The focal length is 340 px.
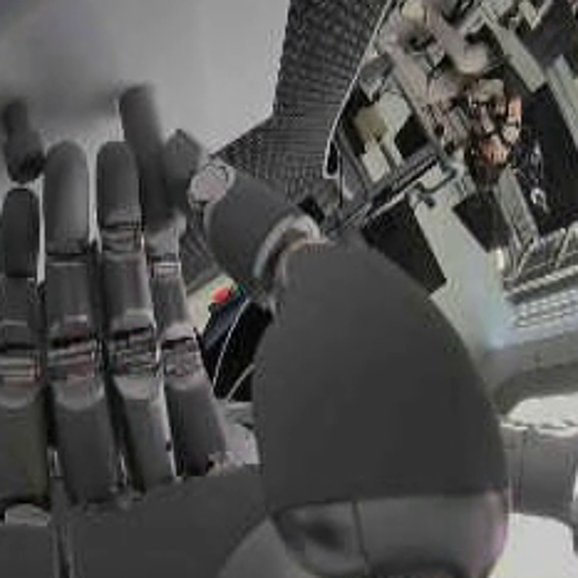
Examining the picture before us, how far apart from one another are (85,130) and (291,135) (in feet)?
0.688

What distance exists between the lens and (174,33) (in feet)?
0.345

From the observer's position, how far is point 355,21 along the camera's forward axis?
0.631 ft

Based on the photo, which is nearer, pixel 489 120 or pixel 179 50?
pixel 179 50

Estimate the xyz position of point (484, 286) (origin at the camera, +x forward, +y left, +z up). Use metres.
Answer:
(3.145, -2.010, 0.009)

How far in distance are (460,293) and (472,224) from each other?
661mm

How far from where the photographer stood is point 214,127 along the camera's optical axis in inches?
7.42

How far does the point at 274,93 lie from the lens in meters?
0.200

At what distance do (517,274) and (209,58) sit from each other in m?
3.662

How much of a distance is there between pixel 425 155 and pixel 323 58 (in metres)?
1.066

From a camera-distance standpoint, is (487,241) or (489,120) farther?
(487,241)

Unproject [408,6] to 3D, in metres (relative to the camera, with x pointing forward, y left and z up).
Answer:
(1.659, -0.751, 1.317)

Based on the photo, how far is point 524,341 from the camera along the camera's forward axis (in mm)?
2990

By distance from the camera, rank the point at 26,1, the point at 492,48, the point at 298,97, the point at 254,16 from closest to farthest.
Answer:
the point at 26,1 → the point at 254,16 → the point at 298,97 → the point at 492,48

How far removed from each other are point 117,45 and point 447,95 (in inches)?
93.52

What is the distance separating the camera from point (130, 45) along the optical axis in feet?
0.307

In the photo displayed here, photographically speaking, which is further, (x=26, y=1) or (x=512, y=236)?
(x=512, y=236)

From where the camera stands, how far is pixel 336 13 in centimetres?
17.2

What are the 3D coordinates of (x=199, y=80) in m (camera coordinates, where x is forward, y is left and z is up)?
(0.141, 0.040, 0.079)

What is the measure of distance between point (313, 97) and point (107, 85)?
18.8 cm

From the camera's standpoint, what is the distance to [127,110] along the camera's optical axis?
0.346ft

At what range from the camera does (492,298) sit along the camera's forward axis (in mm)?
3148

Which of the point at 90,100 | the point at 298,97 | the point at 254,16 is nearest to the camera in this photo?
the point at 90,100
